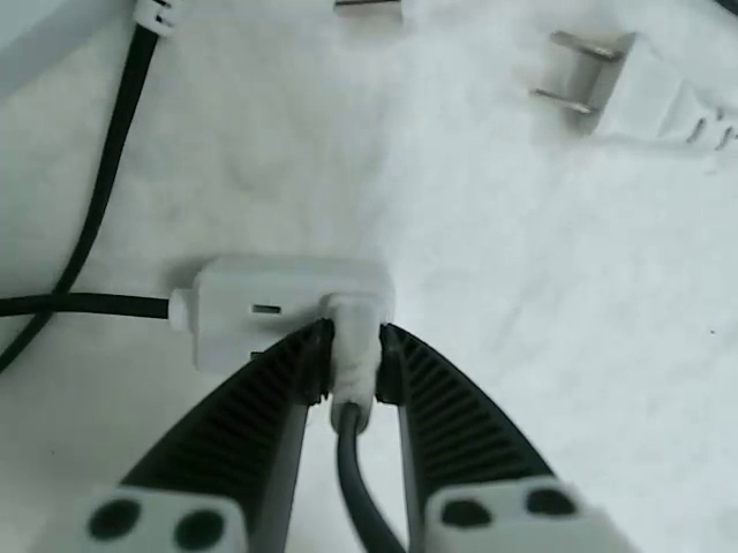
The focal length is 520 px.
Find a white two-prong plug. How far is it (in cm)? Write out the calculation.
Pixel: (639, 100)
Edges: (632, 139), (645, 38)
Span in pixels = sqrt((645 - 632)**2 + (139 - 38)**2) = 102 px
Real span ~ 2.1 cm
Depth = focal length * real span / span in pixels = 520 * 2.1 / 102 = 10.7 cm
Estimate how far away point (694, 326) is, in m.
0.134
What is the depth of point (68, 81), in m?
0.119
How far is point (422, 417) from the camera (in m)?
0.099
